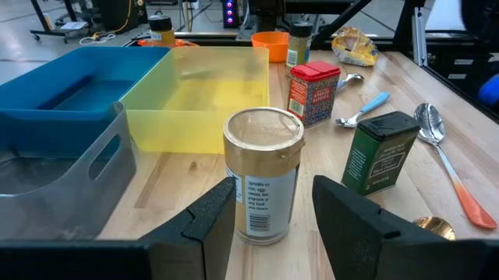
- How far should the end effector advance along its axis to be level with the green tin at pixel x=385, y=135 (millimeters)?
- About 118 millimeters.
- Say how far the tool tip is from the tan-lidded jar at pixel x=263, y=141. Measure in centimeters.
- It measures 6.6 centimeters.
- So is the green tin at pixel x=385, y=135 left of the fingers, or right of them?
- Right, judging by the image.
